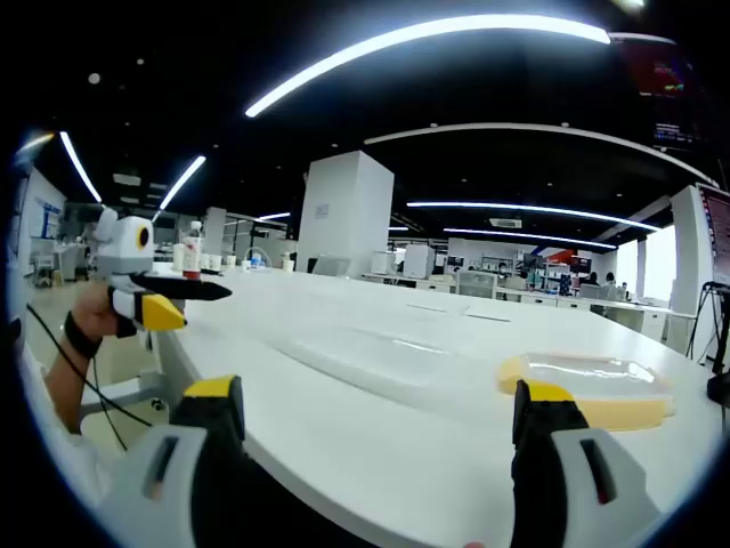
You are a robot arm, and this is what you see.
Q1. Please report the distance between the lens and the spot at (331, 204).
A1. 3.11 m.

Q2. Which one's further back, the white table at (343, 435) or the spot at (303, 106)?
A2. The spot at (303, 106).

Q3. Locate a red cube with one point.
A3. Not in the image.

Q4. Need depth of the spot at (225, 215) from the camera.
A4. 4.51 m.

